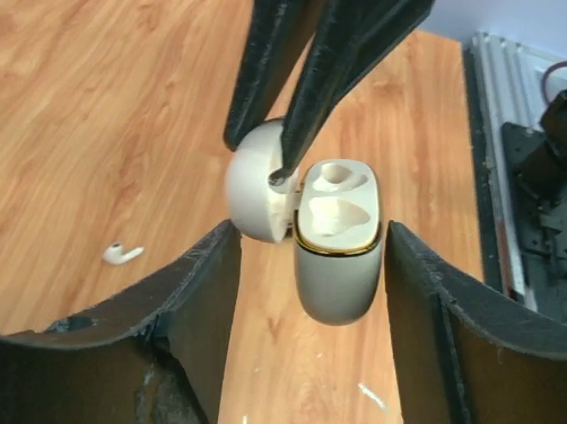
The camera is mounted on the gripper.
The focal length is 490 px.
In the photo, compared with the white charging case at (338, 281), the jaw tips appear higher.
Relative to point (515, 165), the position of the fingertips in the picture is lower.
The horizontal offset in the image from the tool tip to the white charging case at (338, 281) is 0.6 centimetres to the right.
